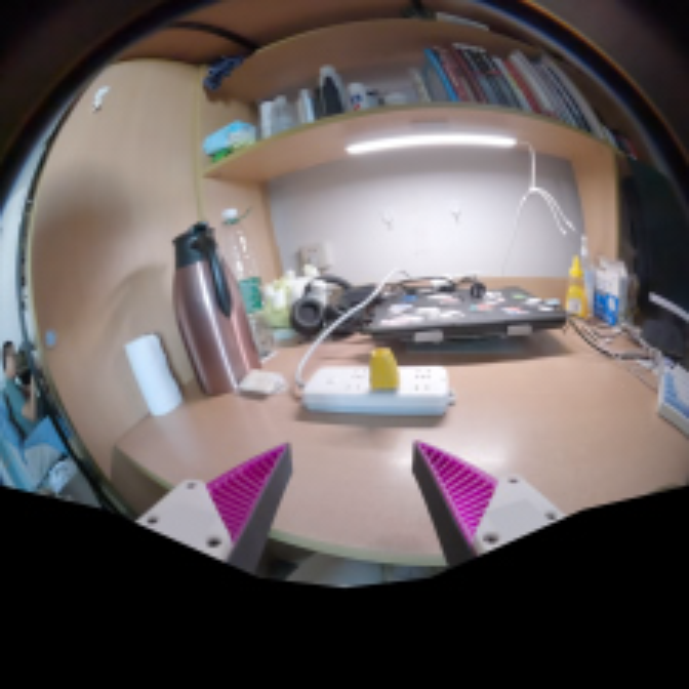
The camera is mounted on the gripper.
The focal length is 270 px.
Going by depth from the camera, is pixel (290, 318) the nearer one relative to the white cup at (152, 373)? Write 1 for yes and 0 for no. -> 0
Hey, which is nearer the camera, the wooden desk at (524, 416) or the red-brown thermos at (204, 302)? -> the wooden desk
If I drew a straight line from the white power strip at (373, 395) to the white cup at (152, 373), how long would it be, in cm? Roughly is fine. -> about 35 centimeters
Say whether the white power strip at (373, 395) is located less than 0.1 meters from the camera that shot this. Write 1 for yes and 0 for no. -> 0
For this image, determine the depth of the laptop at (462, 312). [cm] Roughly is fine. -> about 43 centimeters
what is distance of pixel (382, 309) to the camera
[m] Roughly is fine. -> about 0.52 meters
